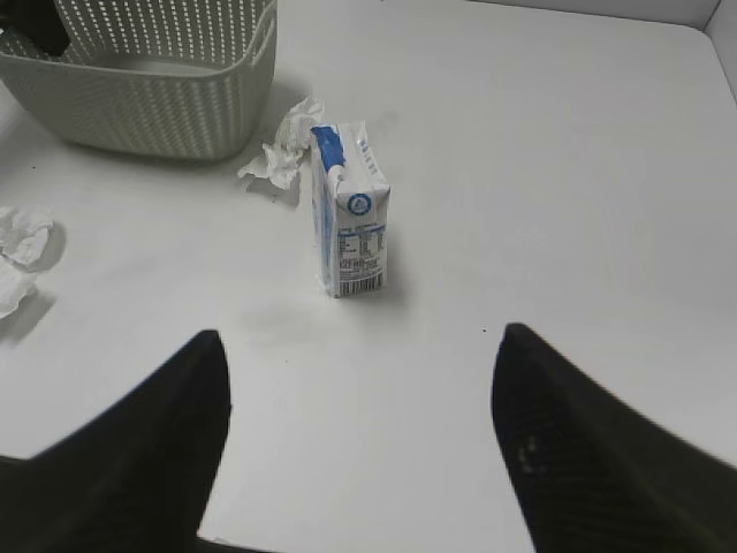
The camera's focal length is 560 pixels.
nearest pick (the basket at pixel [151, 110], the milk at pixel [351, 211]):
the milk
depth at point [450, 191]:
18.2 inches
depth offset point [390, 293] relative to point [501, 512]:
3.5 inches
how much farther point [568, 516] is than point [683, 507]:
0.9 inches
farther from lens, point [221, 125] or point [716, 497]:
point [221, 125]
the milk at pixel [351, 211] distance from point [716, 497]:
10.5 inches
